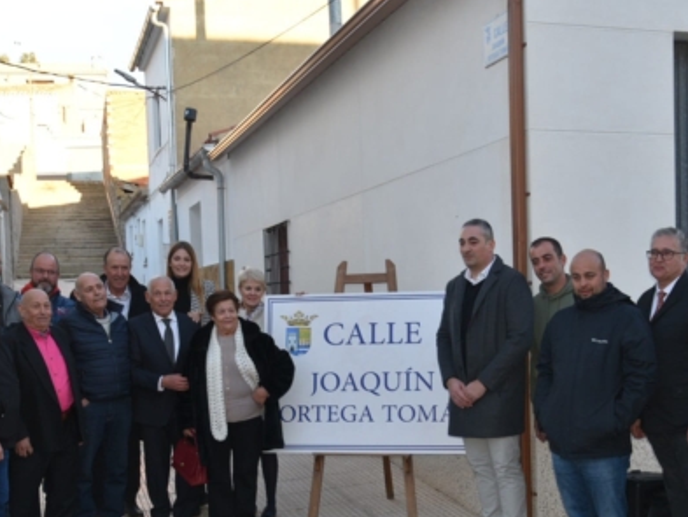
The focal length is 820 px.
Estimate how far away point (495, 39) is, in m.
5.301
